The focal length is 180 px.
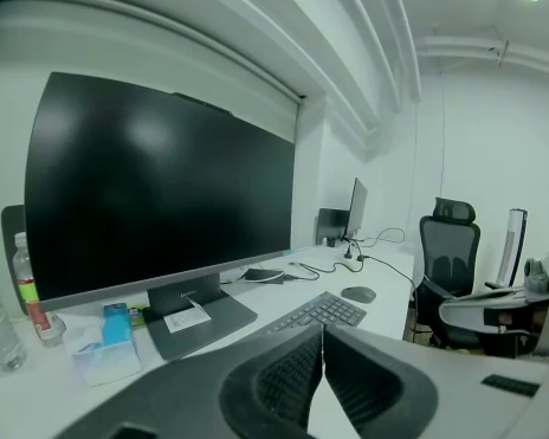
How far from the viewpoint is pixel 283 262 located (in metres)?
0.792

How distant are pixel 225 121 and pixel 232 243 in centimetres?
24.9

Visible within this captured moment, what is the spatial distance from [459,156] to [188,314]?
244.2cm

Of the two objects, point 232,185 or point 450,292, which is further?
point 450,292

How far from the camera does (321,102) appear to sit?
3.543ft

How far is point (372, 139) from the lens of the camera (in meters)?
1.768

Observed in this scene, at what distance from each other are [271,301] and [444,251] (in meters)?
1.228

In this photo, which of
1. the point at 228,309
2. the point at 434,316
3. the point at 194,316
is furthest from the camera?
the point at 434,316

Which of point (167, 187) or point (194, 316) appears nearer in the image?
point (167, 187)

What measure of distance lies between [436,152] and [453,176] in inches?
13.16

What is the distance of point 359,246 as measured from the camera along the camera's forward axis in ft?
3.951

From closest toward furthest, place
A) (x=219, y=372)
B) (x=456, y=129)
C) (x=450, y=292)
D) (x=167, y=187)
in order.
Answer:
(x=219, y=372), (x=167, y=187), (x=450, y=292), (x=456, y=129)

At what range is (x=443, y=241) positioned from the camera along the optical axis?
871 millimetres

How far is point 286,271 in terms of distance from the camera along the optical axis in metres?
0.679

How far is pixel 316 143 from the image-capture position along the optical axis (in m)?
1.101

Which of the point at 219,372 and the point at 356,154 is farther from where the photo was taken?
the point at 356,154

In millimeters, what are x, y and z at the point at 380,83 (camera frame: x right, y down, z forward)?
(1101, -1625, 1581)

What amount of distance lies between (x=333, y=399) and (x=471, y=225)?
4.833 feet

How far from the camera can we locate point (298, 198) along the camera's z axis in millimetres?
1187

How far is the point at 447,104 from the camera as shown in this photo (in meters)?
1.269

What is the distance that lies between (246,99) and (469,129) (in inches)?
88.05

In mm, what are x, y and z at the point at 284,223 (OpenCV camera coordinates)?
(27, 9, 497)

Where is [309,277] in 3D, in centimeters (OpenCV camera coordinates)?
(12.3, 21.3, 62.3)
